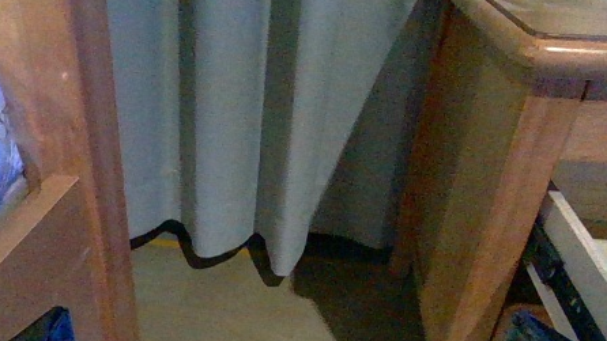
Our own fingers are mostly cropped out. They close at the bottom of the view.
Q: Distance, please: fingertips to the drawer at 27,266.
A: 25.4 cm
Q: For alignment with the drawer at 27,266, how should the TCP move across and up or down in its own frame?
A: left: 13.2 cm and down: 11.5 cm
